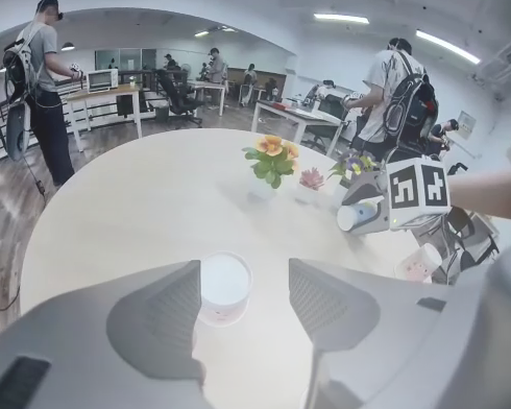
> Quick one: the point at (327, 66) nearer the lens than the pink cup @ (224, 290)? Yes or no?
no
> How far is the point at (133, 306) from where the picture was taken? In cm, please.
4.5 cm
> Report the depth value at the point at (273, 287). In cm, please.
22.2 cm
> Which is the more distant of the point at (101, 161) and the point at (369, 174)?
the point at (101, 161)
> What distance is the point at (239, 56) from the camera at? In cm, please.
378.0 cm
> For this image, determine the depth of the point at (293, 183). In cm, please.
44.6 cm
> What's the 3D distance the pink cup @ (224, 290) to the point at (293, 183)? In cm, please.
37.0 cm
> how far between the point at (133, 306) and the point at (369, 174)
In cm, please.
35.1 cm
